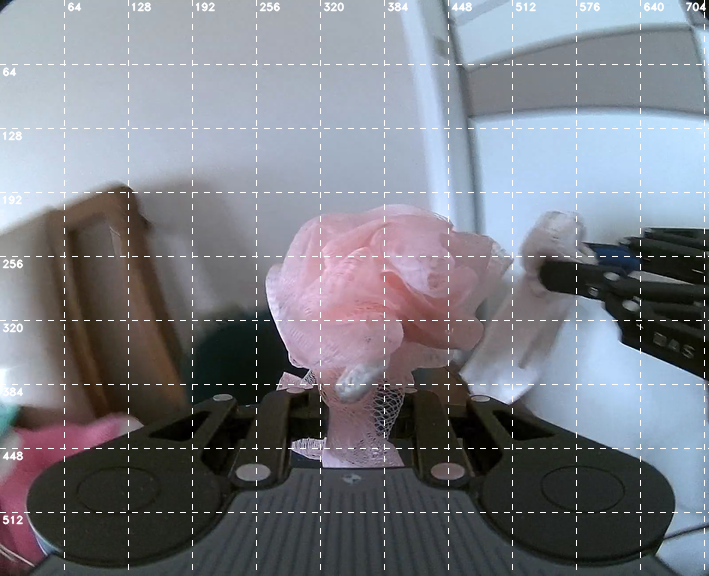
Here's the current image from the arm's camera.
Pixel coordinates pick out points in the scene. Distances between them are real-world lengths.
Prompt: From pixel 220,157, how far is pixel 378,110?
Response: Approximately 267 mm.

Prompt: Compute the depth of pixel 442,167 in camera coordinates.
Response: Approximately 540 mm.

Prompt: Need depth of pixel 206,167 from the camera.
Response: Approximately 431 mm.

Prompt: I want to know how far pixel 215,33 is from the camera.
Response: Approximately 368 mm.

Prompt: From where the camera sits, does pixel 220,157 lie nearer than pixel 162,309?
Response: Nope.

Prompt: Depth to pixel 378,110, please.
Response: Approximately 493 mm.

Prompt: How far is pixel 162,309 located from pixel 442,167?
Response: Approximately 496 mm.

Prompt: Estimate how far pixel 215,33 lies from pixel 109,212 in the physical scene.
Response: Approximately 327 mm.

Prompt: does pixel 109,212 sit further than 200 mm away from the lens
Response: Yep.

